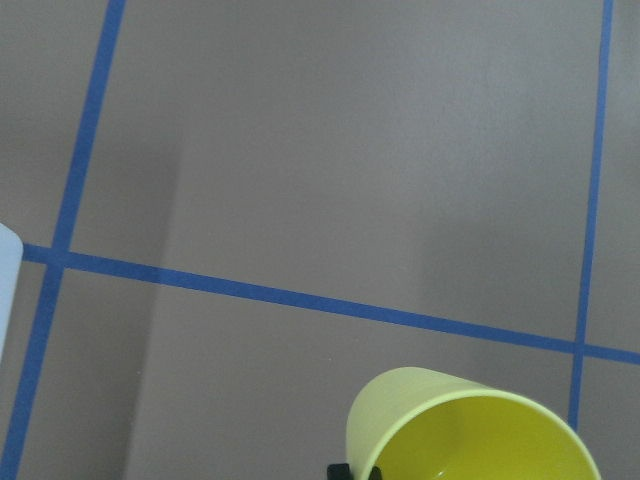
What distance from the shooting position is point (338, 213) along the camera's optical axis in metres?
0.34

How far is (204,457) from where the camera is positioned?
0.972 ft

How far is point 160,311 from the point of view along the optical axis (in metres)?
0.30

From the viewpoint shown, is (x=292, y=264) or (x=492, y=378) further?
(x=492, y=378)

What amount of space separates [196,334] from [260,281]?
0.176 feet

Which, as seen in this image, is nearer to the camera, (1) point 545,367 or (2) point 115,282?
(2) point 115,282

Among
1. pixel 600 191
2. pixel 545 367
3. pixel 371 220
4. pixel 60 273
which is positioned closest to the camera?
pixel 60 273

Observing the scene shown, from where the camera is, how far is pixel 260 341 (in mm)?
313

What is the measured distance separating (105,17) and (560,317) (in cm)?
40.8

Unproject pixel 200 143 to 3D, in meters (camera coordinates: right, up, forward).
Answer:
(-0.081, 0.067, 0.312)

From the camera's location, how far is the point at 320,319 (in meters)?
0.33

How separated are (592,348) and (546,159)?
166mm

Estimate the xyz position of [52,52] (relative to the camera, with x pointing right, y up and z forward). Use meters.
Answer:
(-0.168, 0.119, 0.290)

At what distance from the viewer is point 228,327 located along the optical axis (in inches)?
12.10

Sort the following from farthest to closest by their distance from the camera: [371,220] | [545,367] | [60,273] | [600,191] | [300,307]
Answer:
[600,191], [545,367], [371,220], [300,307], [60,273]

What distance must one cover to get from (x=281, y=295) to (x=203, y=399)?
0.273 ft

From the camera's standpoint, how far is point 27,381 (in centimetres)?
27.2

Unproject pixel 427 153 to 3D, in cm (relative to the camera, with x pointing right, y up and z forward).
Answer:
(8.3, 7.0, 36.3)

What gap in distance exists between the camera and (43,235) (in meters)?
0.28

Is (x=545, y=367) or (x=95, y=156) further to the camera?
(x=545, y=367)

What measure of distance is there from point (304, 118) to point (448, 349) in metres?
0.20

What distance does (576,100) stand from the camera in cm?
41.2

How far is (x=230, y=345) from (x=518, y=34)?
34.9 centimetres
